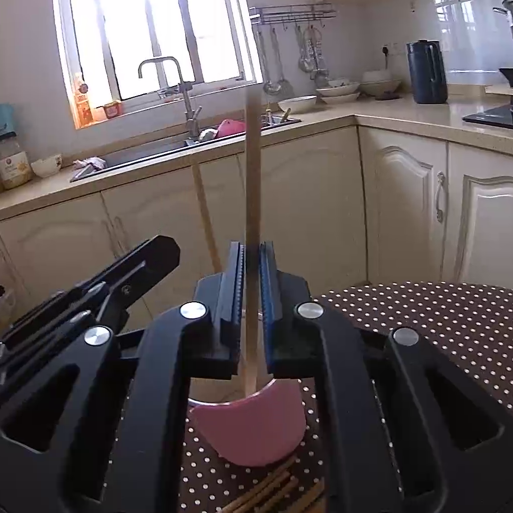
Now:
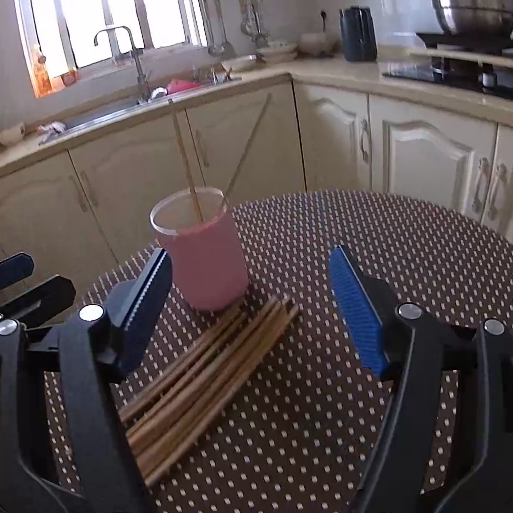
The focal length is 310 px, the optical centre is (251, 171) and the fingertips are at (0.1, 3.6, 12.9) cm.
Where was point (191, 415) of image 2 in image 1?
out of view
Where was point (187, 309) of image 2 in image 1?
[215, 461]
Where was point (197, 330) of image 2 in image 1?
[224, 489]
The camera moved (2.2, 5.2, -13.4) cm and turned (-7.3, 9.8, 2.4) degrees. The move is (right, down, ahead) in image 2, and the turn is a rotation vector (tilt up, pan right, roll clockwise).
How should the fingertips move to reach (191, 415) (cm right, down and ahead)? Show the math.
In image 1: out of view, so can't triangulate
Estimated depth ≈ 19.2 cm
Right of the camera ≈ -4.9 cm
Down from the camera ≈ 20.1 cm
From the fingertips = (right, down, depth) - fingertips = (-4.9, 20.1, 19.2) - (0.1, 3.6, 12.9) = (-5.0, 16.5, 6.3) cm
Between the fingers? no
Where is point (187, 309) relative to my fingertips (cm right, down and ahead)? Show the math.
In image 1: (215, 461)
Lens distortion: too large to triangulate
Estimated depth ≈ 32.2 cm
Right of the camera ≈ -7.2 cm
Down from the camera ≈ 15.7 cm
From the fingertips = (right, down, depth) - fingertips = (-7.2, 15.7, 32.2) - (0.1, 3.6, 12.9) = (-7.3, 12.1, 19.3) cm
Between the fingers? no
